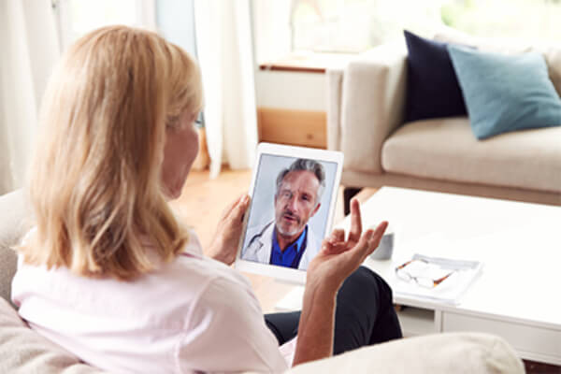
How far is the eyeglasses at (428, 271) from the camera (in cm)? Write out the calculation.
Opposite edges: (395, 268), (454, 271)
Actual size ~ 14.9 cm
Size in pixels = sqrt((454 - 395)**2 + (271 - 268)**2) = 59 px
Focal length ~ 730 px
Distance = focal length * actual size / size in pixels = 730 * 14.9 / 59 = 184.4 cm
